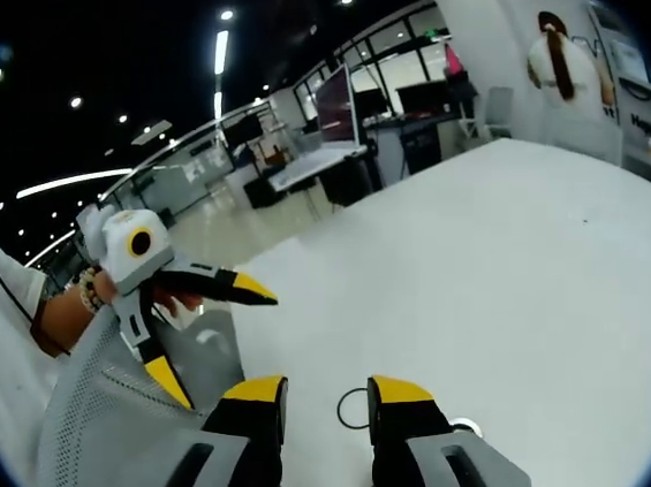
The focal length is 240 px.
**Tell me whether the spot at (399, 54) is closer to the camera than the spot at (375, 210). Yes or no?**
No.

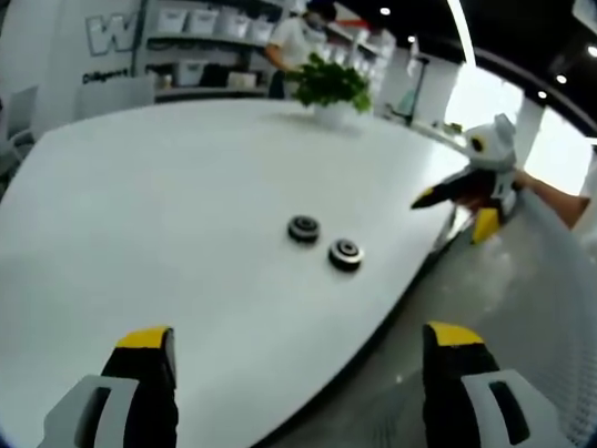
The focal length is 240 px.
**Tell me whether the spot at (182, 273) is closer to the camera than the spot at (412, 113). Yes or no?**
Yes.

